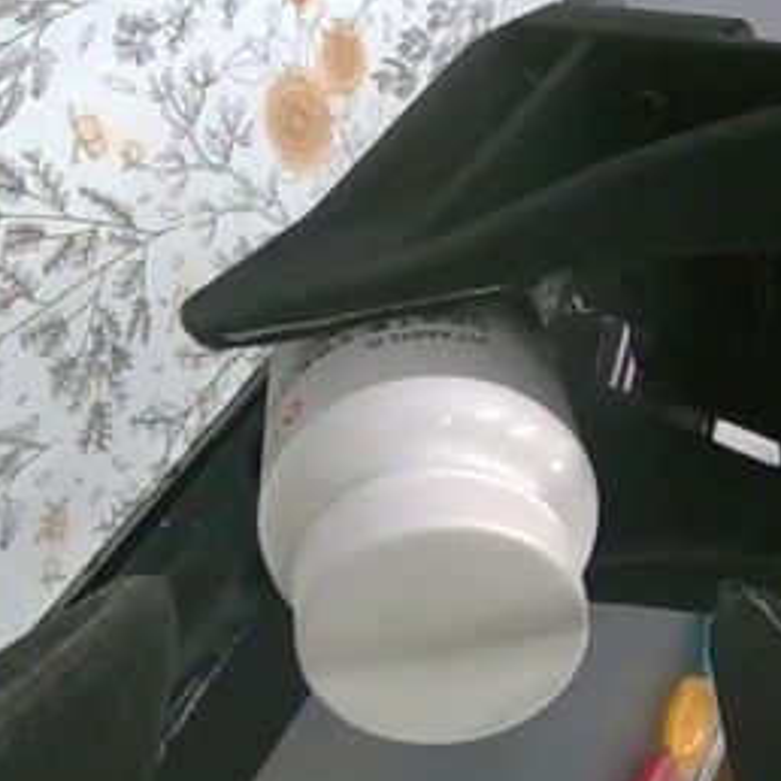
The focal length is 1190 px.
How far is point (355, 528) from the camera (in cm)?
15.1
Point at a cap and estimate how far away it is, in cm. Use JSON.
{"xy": [437, 582], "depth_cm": 15.1}
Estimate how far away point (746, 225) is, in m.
0.163
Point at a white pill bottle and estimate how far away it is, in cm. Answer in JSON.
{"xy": [425, 467], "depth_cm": 15.7}
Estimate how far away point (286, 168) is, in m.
0.474
